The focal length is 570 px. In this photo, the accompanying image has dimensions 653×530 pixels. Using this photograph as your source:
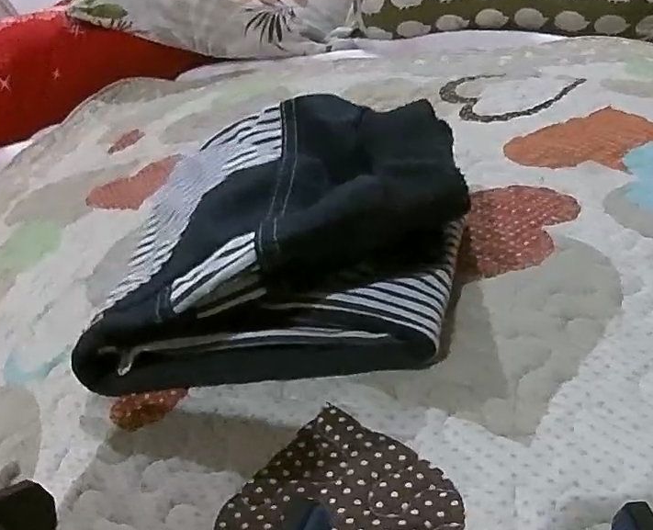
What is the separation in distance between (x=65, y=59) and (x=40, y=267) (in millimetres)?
515

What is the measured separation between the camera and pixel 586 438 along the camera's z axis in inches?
6.31

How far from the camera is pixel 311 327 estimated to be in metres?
0.219

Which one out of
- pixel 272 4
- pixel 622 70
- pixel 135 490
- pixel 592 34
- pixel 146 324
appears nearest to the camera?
pixel 135 490

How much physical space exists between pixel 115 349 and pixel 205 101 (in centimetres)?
41.0

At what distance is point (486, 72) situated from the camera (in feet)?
1.684

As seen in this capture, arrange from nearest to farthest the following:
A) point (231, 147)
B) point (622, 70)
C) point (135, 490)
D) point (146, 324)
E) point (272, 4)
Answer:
point (135, 490)
point (146, 324)
point (231, 147)
point (622, 70)
point (272, 4)

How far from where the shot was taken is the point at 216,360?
225mm

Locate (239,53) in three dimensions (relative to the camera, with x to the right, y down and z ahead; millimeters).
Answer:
(-133, -295, 750)

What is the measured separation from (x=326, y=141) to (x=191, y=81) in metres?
0.563

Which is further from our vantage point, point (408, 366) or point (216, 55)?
point (216, 55)

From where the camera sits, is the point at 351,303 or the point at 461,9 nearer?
the point at 351,303

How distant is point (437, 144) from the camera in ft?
0.810

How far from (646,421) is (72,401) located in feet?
0.782

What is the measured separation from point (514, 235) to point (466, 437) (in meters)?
0.123

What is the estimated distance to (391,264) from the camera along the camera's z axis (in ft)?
0.747

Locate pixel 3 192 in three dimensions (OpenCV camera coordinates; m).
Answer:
(-0.360, -0.092, 0.546)

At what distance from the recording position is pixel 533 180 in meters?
0.307

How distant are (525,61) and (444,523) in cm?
52.2

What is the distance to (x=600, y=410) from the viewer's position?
16.8cm

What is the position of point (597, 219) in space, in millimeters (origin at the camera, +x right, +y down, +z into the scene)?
(134, -26, 261)

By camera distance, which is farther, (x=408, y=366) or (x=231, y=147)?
(x=231, y=147)

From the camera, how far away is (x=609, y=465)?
149 mm
